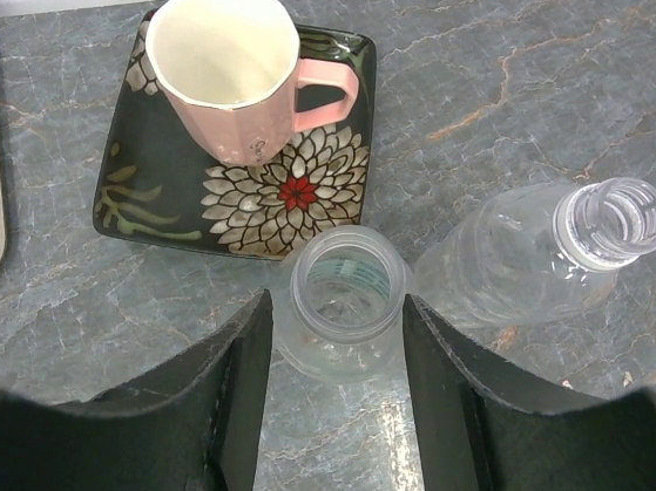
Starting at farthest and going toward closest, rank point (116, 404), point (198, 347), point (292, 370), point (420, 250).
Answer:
1. point (420, 250)
2. point (292, 370)
3. point (198, 347)
4. point (116, 404)

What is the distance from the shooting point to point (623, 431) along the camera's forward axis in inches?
1.50

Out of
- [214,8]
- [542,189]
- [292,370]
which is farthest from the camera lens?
[292,370]

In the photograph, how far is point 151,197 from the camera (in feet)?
1.13

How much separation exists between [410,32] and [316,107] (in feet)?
0.47

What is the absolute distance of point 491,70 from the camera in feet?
1.29

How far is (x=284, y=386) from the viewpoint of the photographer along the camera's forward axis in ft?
1.08

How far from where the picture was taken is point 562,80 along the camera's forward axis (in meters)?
0.40

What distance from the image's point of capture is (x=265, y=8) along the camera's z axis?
0.869 feet

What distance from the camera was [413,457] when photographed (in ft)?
1.05

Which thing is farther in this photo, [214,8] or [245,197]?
[245,197]

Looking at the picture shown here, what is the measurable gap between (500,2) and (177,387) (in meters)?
0.45

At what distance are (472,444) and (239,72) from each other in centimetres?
27.1

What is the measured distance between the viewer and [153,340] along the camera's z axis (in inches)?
13.20

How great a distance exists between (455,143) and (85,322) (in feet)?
1.04

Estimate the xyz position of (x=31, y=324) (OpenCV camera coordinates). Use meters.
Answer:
(-0.214, 0.057, 0.336)

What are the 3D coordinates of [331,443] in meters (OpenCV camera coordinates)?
(0.003, 0.139, 0.322)

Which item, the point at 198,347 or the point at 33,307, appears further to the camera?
the point at 33,307

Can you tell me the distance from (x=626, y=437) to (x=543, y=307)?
0.555 ft

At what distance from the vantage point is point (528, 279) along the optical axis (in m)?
0.18

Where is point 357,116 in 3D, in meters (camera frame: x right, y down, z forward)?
(0.023, -0.102, 0.360)

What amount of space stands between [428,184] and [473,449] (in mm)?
314
